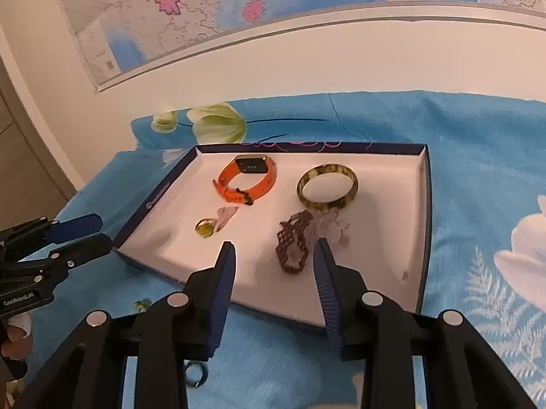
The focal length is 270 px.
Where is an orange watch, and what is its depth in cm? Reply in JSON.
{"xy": [245, 163], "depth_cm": 32.3}
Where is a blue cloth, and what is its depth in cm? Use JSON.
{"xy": [501, 149], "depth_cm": 24.2}
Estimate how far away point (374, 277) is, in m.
0.19
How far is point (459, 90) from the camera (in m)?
0.26
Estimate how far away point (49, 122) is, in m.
0.93
